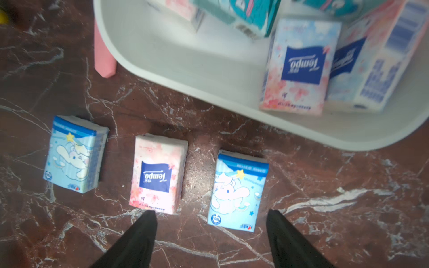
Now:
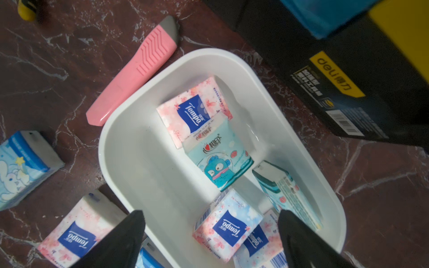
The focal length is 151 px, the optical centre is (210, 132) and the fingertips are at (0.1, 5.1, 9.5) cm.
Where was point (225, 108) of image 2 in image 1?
out of view
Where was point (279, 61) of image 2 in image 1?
out of view
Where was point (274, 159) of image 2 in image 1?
out of view
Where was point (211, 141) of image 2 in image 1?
out of view
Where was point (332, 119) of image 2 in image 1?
out of view
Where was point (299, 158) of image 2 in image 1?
out of view
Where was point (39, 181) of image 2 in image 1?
[97, 151]
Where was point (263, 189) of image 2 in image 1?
[315, 6]
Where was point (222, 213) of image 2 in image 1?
[283, 55]
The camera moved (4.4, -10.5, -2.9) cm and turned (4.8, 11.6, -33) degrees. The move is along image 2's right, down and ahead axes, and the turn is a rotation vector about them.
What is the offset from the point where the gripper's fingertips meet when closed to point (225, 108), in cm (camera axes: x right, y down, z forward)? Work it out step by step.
In image 1: out of view, so can't triangulate
Estimated depth: about 17.5 cm
Right of the camera: about 1.7 cm
Down from the camera: about -2.5 cm
From the fingertips = (right, down, depth) - fingertips = (1.7, -2.5, 17.5) - (0.1, 5.1, 9.5) = (1.6, -7.6, 8.0) cm
Between the fingers? no
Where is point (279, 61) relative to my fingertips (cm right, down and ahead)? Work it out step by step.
In image 1: out of view, so can't triangulate
Estimated depth: about 17.8 cm
Right of the camera: about 8.1 cm
Down from the camera: about -7.7 cm
From the fingertips = (right, down, depth) - fingertips = (8.1, -7.7, 17.8) - (0.1, 5.1, 9.5) = (8.0, -12.8, 8.3) cm
Between the fingers? no
